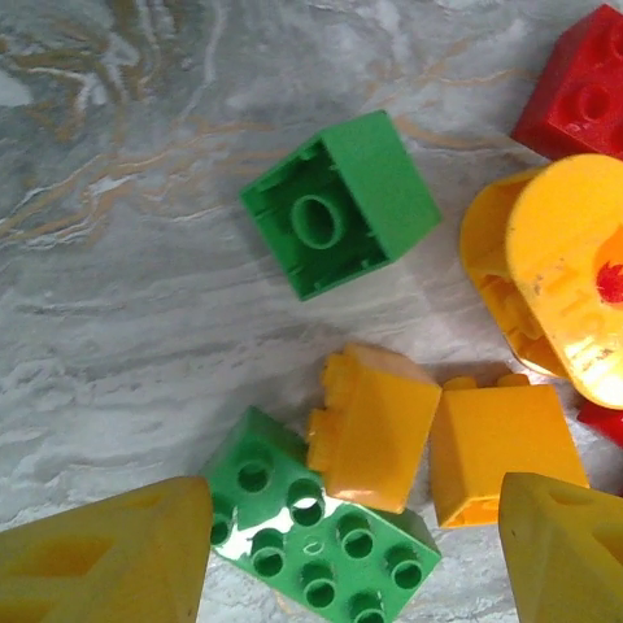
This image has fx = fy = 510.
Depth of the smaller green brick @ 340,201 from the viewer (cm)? 11.4
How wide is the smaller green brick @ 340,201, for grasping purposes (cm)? 4.1
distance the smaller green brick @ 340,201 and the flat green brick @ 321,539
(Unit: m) 0.083
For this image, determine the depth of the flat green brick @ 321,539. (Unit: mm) 128
